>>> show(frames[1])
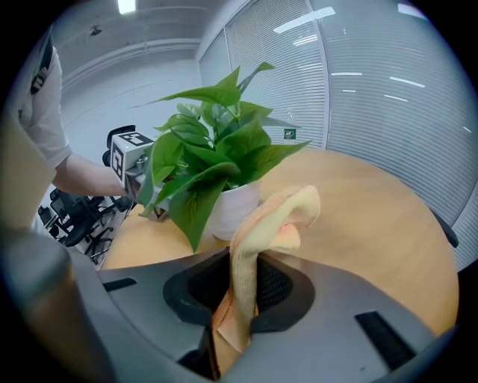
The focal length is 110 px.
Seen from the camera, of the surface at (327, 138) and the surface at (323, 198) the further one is the surface at (327, 138).
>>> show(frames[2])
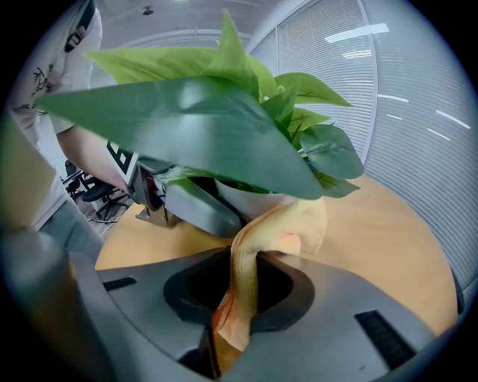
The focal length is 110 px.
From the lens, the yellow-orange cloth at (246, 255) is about 3.5 inches away.
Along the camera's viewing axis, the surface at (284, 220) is 3.9 inches out.
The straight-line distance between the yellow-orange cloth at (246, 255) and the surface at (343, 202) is 11.4 inches.
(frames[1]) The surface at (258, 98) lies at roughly 37.2 inches from the camera.
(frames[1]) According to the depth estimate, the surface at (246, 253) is 3.4 inches from the camera.
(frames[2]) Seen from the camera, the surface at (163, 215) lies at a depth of 5.2 inches.
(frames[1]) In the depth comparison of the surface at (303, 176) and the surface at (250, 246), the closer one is the surface at (250, 246).
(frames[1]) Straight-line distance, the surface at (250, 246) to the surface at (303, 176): 11.9 inches.
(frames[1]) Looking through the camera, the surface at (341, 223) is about 6.2 inches away.
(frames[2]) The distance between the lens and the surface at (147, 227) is 6.5 inches.
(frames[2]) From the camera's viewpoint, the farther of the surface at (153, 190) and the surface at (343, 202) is the surface at (343, 202).
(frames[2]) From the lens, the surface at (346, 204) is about 8.6 inches away.
